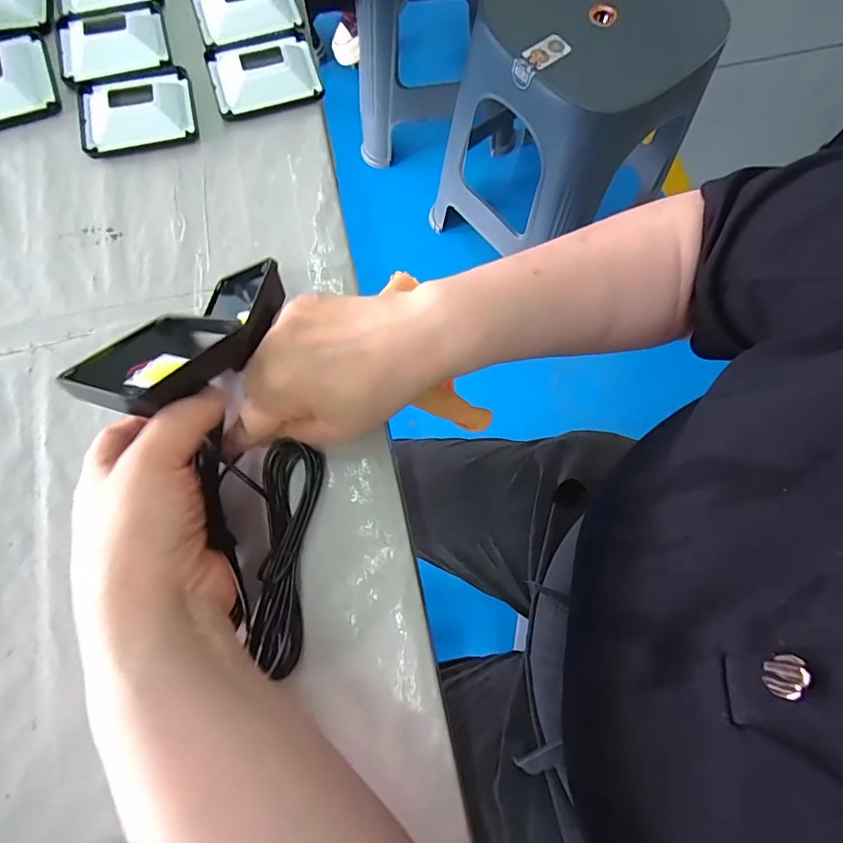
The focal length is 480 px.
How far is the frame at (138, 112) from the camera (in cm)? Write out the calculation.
Edge pixels: (80, 124), (193, 102)
Actual span ≈ 8.3 cm
Apparent span = √((193 - 80)² + (124 - 102)²) = 115 px
Depth = focal length × actual span / apparent span = 480 × 8.3 / 115 = 34.6 cm
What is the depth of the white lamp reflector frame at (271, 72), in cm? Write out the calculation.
Edge pixels: (212, 87), (317, 61)
Actual span ≈ 8.0 cm
Apparent span = √((317 - 212)² + (87 - 61)²) = 108 px
Depth = focal length × actual span / apparent span = 480 × 8.0 / 108 = 35.6 cm
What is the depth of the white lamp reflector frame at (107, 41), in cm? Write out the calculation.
Edge pixels: (59, 55), (165, 33)
Actual span ≈ 8.1 cm
Apparent span = √((165 - 59)² + (55 - 33)²) = 108 px
Depth = focal length × actual span / apparent span = 480 × 8.1 / 108 = 36.0 cm
